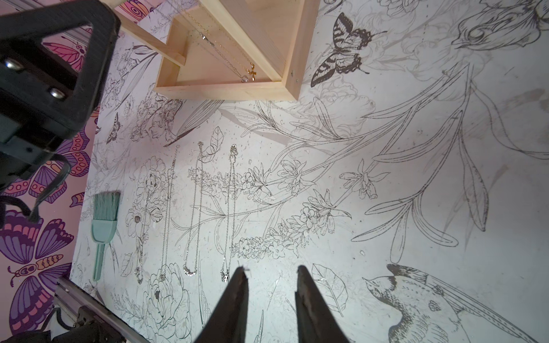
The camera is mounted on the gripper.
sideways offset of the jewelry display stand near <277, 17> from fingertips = right by 0.01m
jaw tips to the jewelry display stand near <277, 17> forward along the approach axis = 0.29m
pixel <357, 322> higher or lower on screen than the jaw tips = lower
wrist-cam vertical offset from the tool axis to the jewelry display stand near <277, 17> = up by 0.15m
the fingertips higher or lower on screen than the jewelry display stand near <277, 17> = lower
